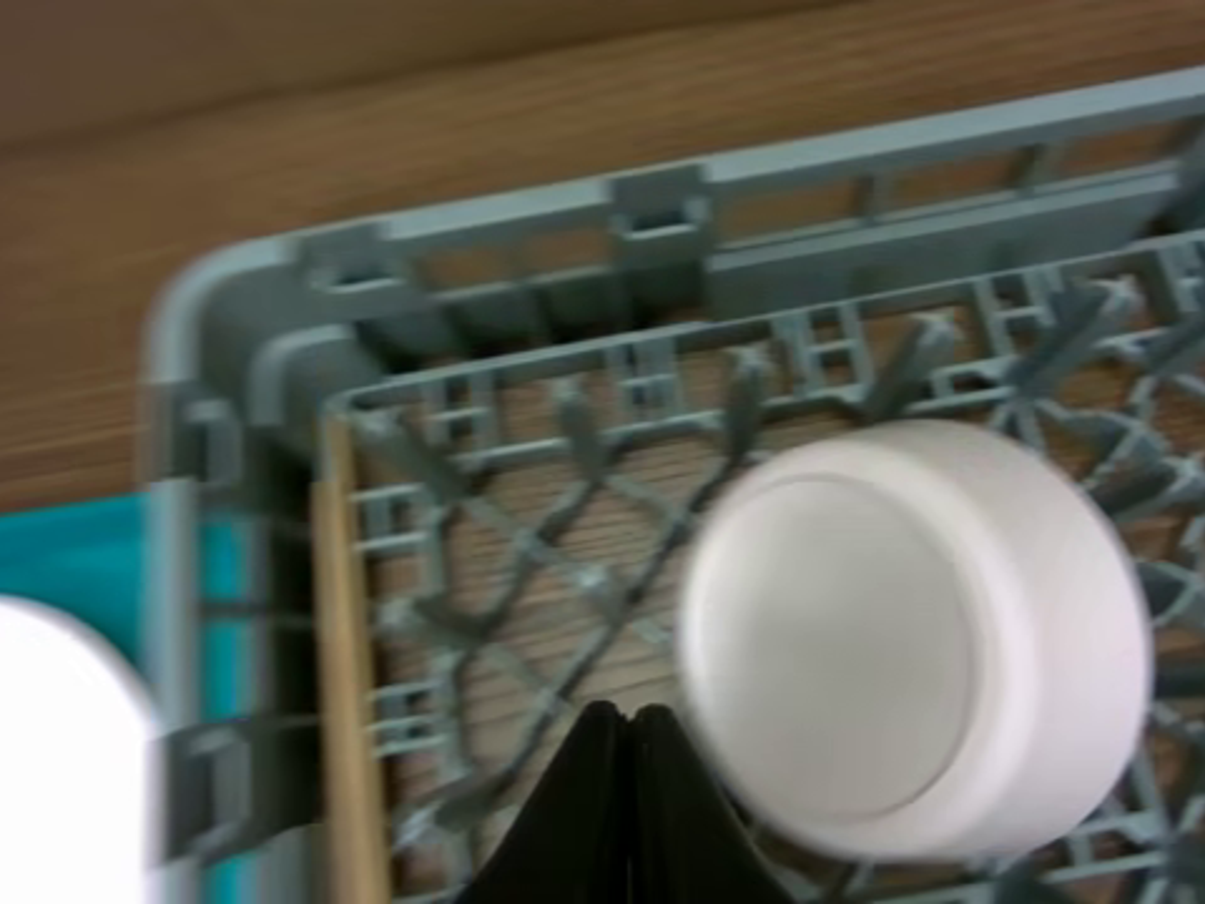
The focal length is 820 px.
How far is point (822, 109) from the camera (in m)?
0.360
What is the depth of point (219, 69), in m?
0.359
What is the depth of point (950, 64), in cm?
36.2
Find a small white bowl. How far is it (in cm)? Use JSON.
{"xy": [915, 629], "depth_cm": 19.5}
